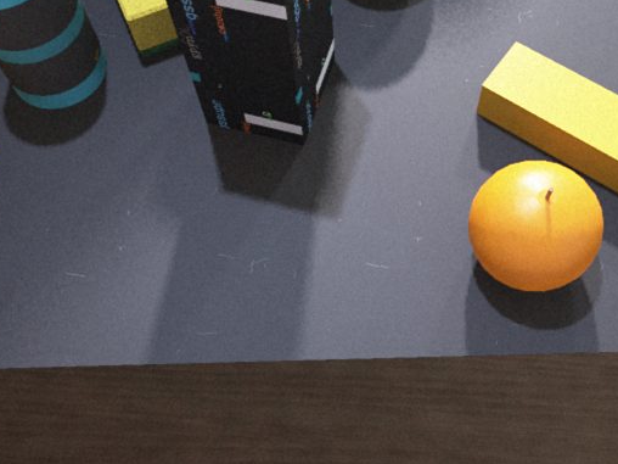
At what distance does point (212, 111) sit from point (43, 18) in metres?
0.113

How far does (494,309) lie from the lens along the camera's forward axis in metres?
0.445

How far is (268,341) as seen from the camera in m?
0.446

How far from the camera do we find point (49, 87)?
0.504m

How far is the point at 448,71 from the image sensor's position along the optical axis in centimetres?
51.8

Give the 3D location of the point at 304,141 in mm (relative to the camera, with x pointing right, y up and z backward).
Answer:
(-3, 58, -499)

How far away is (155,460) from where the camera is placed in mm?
1047

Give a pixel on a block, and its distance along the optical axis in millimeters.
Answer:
[580,123], 460 millimeters

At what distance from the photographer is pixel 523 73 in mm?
477

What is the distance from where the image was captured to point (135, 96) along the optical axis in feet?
1.724

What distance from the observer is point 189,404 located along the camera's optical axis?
1.076m

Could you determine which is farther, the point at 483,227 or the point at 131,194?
the point at 131,194

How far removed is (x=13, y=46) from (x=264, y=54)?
15.9cm

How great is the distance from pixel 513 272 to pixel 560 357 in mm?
719

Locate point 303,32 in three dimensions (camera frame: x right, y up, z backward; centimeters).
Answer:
(-0.3, 11.1, -42.8)

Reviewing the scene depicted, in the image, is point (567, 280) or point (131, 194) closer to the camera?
point (567, 280)

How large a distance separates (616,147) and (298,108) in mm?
190

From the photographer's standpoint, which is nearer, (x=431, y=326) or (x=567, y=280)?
(x=567, y=280)
